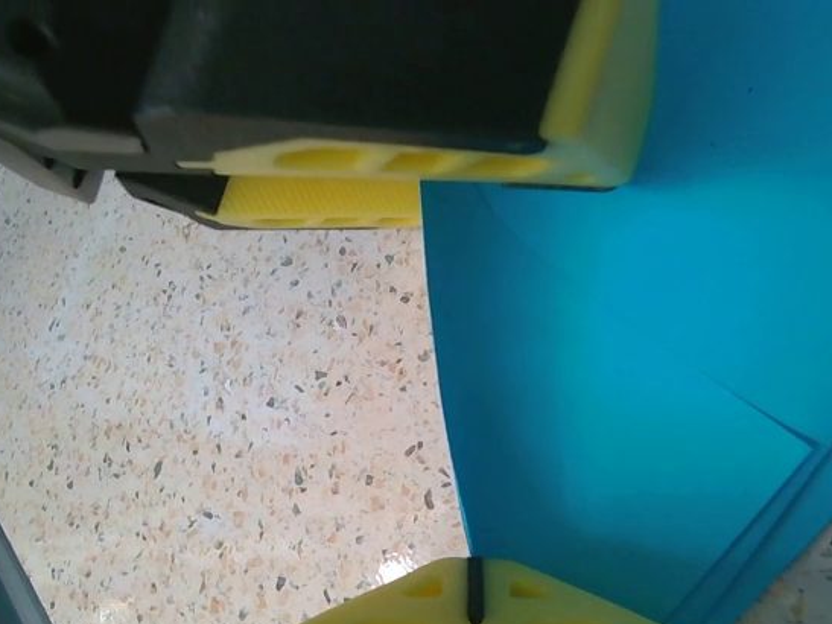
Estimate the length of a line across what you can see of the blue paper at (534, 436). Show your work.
Physical size ~ 5.0 cm
Opposite edges: (468, 531), (618, 319)
Size in pixels = sqrt((618 - 468)**2 + (531 - 319)**2) = 260 px
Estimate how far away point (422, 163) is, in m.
0.067
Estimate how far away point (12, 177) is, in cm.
28.7
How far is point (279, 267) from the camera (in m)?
0.168
